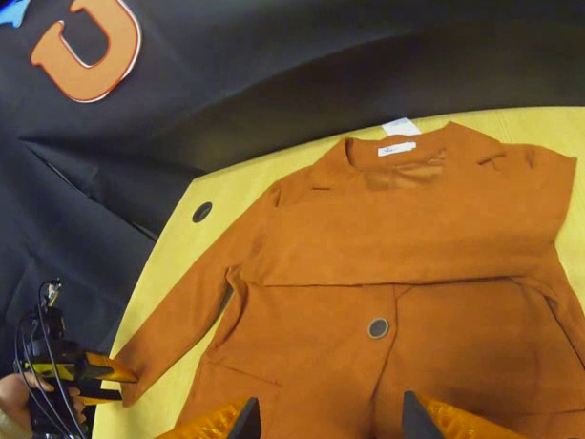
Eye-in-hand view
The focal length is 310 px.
For this image, determine the depth of pixel [553, 341]. In m, please.
0.156
What's the as-the-crow-flies distance from pixel [429, 431] to pixel [452, 306]? In m, please.
0.170
what's the real distance pixel [553, 341] to pixel [184, 107]
In m, please.
0.606
Can you tell me whether pixel [119, 75] or pixel [429, 431] is closer to the camera?
pixel [429, 431]
